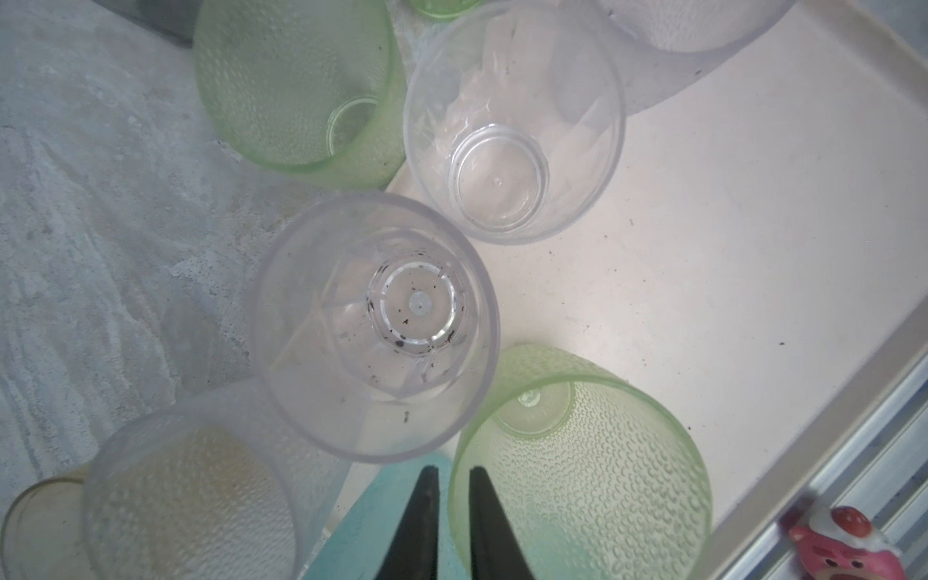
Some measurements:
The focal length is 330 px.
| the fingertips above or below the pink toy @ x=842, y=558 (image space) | above |
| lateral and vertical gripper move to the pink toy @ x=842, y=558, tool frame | 19.8 cm to the right, 9.7 cm down |
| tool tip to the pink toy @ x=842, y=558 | 22.2 cm |
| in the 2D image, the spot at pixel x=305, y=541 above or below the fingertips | below |
